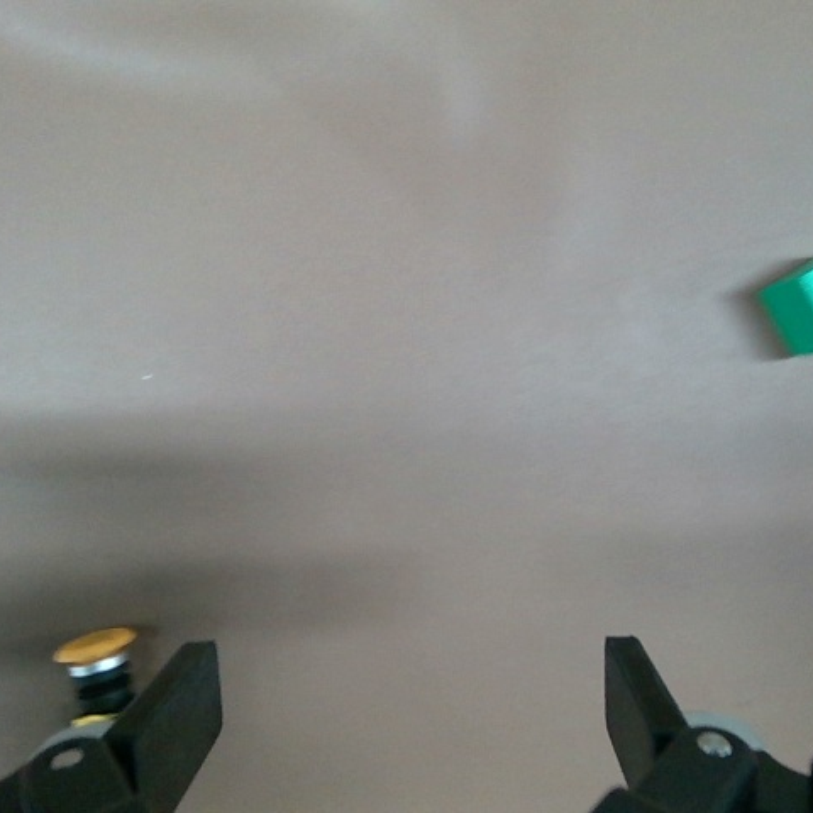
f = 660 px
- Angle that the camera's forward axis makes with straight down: 0 degrees
